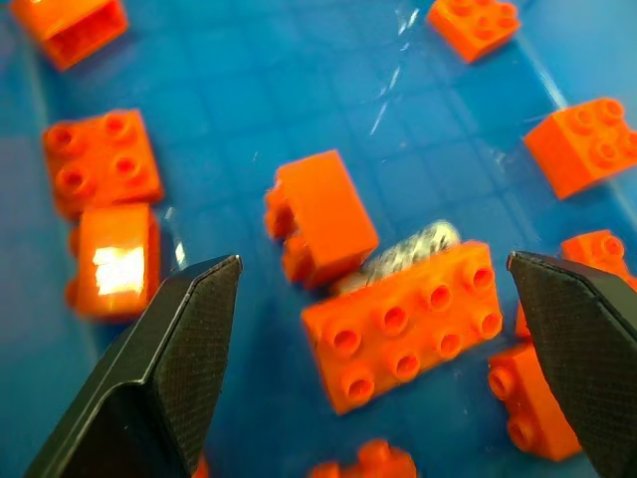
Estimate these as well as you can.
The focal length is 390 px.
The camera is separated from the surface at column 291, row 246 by 12 cm.
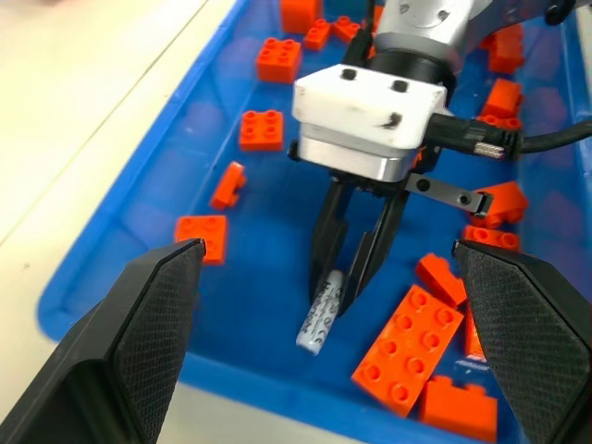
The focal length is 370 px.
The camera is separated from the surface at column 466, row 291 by 9 cm.
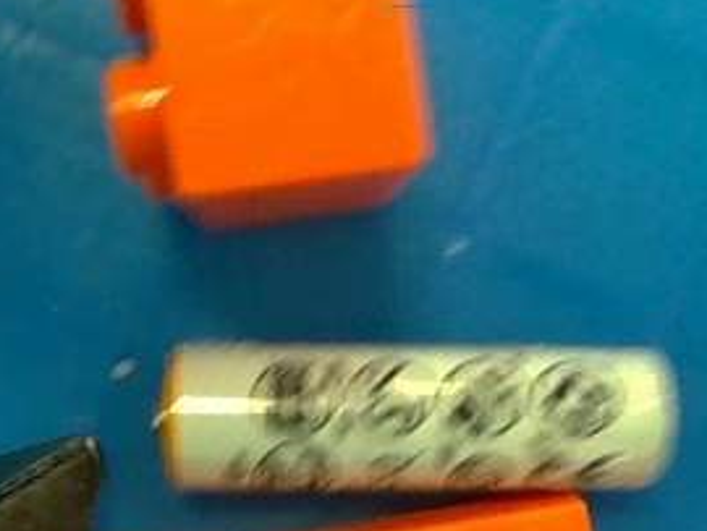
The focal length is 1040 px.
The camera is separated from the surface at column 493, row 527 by 10 cm.
